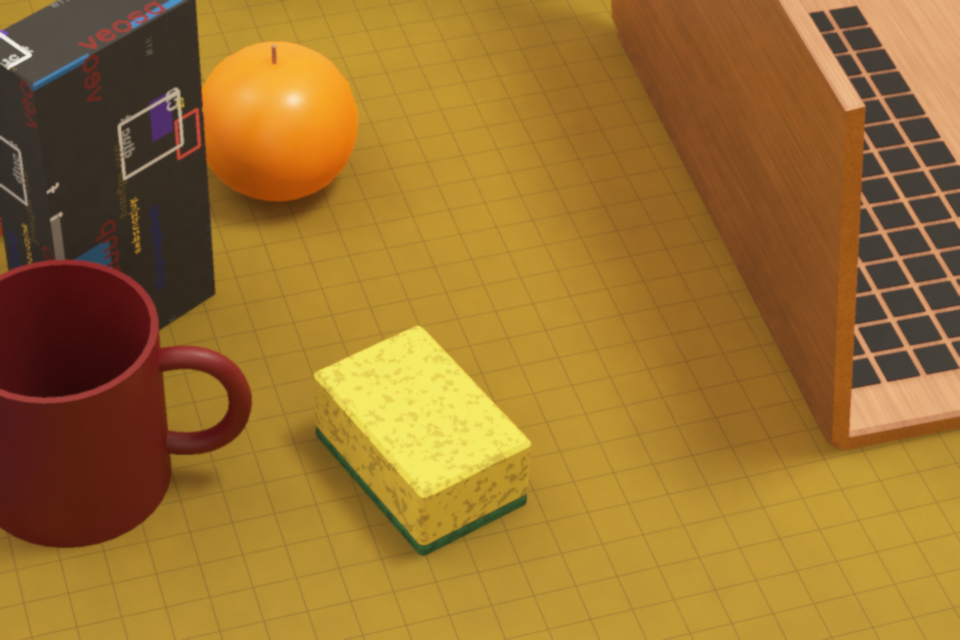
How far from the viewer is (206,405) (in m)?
1.068

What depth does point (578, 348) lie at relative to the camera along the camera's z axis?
3.611 feet

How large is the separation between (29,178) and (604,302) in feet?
0.920

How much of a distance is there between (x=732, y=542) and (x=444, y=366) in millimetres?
144

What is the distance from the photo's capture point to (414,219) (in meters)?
1.161

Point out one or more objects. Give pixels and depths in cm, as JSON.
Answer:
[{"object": "mug", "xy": [106, 431], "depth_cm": 96.7}]

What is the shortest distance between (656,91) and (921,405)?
0.236m

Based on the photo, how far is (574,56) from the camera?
1.255 meters

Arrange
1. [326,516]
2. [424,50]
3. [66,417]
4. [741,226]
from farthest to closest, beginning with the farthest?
[424,50] → [741,226] → [326,516] → [66,417]

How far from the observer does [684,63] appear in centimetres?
113.8

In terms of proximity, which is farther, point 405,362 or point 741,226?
point 741,226

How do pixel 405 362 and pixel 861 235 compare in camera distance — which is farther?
pixel 861 235

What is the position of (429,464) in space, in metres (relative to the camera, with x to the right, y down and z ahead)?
(-0.021, 0.060, 0.993)

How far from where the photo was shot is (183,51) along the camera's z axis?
1011 mm

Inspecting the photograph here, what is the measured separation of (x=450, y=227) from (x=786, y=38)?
24.6cm

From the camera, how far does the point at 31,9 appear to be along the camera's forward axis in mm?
1271

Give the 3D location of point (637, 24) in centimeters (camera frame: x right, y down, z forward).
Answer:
(8.0, -14.9, 121.2)

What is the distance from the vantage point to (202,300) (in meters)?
1.113
